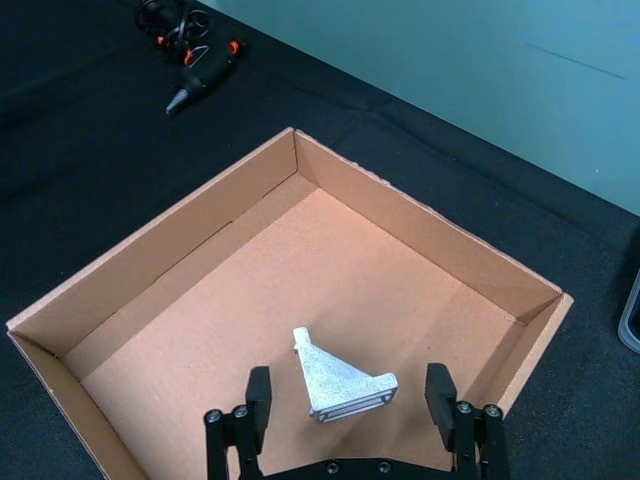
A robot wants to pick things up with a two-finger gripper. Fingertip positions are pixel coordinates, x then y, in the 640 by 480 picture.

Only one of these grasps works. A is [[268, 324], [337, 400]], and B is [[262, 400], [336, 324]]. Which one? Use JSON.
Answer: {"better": "B", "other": "finger_hits_object"}

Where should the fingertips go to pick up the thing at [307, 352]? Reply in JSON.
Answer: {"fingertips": [[273, 364], [411, 386]]}

